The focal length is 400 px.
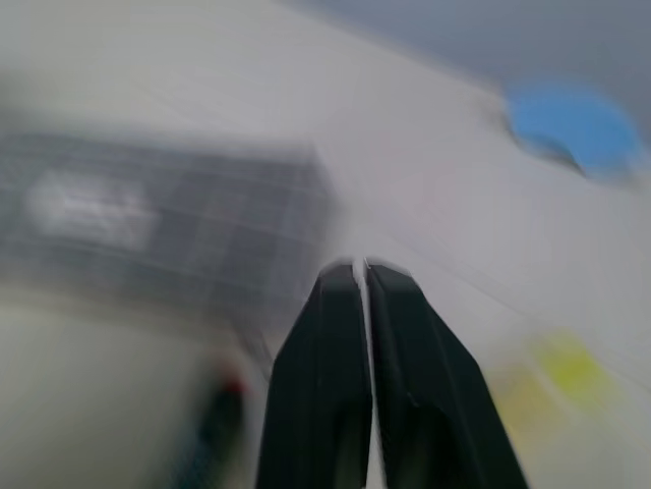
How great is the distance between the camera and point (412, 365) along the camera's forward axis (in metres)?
0.06

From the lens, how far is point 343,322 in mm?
69

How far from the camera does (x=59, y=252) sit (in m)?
0.21

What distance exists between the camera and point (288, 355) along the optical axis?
65 millimetres

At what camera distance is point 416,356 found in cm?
6.4

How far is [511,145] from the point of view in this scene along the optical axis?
394 millimetres

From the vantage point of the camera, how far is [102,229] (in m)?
0.22

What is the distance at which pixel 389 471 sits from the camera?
0.07 metres

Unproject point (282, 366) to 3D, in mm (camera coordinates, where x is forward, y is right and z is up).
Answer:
(63, -6, -19)

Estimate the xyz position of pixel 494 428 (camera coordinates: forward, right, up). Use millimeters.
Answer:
(58, 25, -27)

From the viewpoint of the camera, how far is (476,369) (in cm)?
6.5
